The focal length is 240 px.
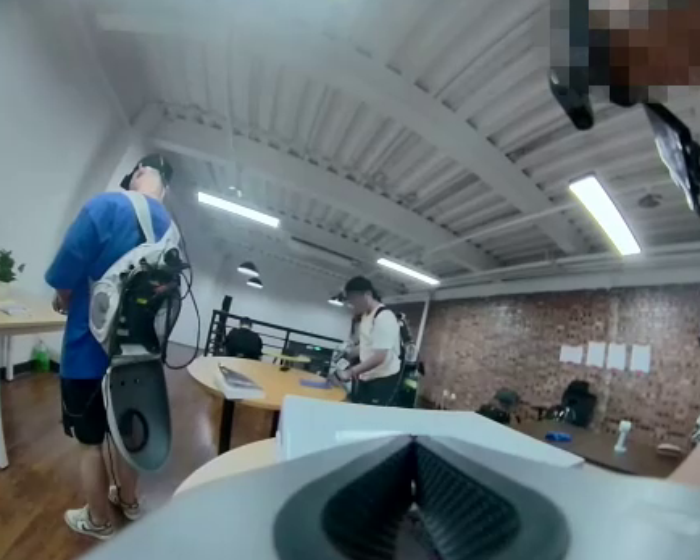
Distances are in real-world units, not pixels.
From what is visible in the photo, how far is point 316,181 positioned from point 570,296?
11.343 ft

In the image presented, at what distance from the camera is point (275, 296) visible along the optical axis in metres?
5.133

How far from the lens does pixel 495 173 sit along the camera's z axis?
168.7cm

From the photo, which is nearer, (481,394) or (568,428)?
(568,428)

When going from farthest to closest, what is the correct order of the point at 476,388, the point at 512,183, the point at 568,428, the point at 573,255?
the point at 476,388, the point at 573,255, the point at 512,183, the point at 568,428

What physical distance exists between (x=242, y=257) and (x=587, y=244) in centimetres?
592.8

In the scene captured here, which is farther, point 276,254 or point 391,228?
point 276,254

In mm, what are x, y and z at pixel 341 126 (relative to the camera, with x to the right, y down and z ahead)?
(-128, -1434, 2180)

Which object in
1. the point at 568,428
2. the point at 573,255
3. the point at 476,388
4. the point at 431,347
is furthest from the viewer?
the point at 431,347

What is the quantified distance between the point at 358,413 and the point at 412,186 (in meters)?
2.755

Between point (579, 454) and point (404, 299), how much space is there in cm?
448.4

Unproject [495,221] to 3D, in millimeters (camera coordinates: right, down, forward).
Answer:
(1803, -798, 2732)

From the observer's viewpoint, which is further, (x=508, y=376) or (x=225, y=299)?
(x=225, y=299)

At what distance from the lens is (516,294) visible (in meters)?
3.170

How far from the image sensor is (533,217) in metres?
1.803

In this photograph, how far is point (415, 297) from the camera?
5024 millimetres

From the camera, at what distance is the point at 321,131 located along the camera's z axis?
2.301 m

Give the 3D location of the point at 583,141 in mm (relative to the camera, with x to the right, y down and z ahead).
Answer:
(1675, -1169, 1241)

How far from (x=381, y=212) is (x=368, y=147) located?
84.9 centimetres

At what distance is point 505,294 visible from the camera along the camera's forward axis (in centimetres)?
338.7

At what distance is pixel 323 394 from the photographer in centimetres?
130.3

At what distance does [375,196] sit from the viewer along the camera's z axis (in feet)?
9.868

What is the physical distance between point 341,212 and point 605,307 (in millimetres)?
3844
